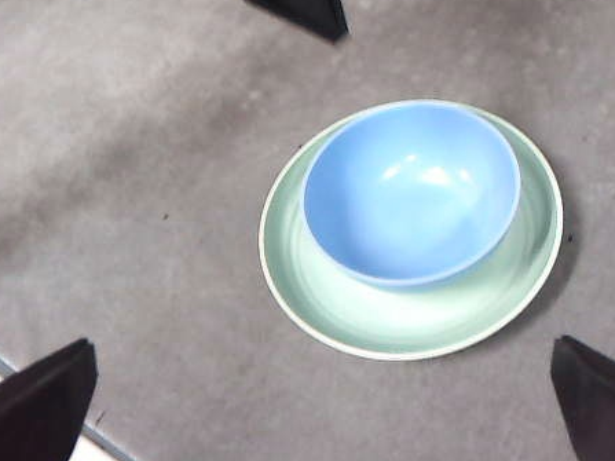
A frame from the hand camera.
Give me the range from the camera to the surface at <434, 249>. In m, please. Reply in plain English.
The z-distance from the camera to the surface at <434, 249> is 0.414 m.
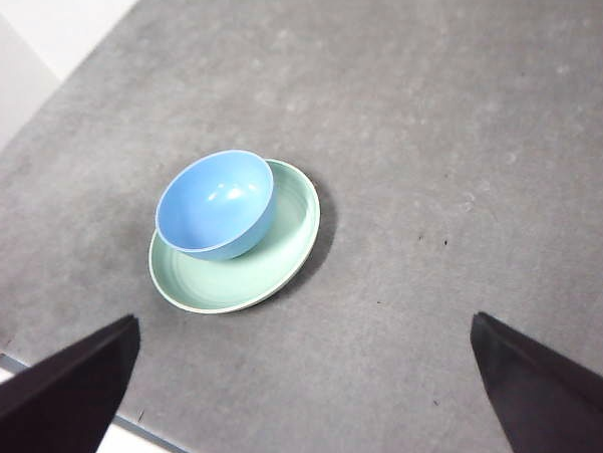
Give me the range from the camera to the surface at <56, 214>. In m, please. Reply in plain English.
The z-distance from the camera to the surface at <56, 214> is 0.640 m.
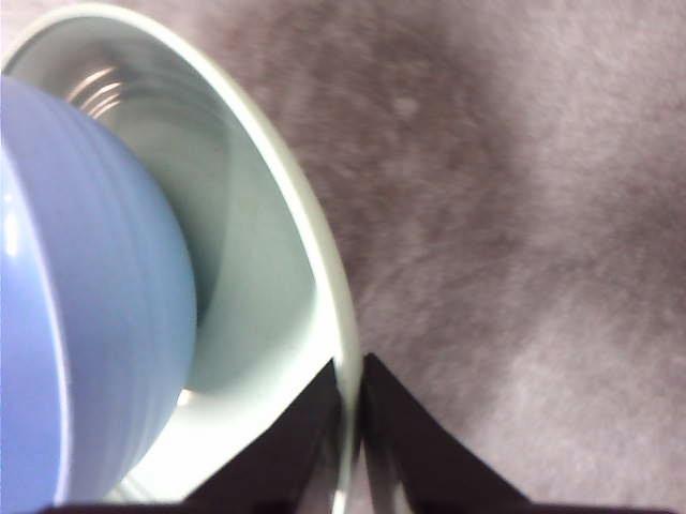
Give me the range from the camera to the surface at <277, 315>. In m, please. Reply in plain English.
The z-distance from the camera to the surface at <277, 315> is 0.159 m.
